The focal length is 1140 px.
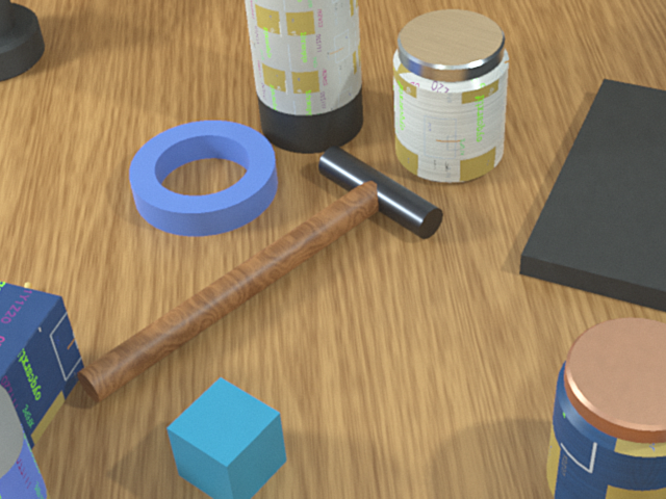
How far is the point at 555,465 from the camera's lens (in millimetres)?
662

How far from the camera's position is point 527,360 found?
2.509 feet

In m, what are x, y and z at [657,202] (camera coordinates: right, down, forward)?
(0.239, -0.035, 0.840)

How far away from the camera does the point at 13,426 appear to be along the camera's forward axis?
0.578m

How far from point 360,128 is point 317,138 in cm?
4.7

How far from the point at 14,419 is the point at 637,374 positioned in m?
0.330

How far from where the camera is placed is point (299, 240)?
82.8 centimetres

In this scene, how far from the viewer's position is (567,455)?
25.12 inches

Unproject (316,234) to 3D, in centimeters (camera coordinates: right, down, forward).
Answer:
(-1.2, -1.1, 83.5)

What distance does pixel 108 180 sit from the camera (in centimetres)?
93.0

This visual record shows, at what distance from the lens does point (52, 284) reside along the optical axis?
33.25 inches

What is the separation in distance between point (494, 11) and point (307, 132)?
0.879 feet

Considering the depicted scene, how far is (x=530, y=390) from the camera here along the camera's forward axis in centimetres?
74.6

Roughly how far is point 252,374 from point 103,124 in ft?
1.067

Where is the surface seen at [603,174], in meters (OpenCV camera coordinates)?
(0.206, -0.057, 0.867)

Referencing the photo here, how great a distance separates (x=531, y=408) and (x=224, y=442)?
0.204 metres

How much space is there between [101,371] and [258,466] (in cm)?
13.3

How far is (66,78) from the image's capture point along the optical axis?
1.041 meters
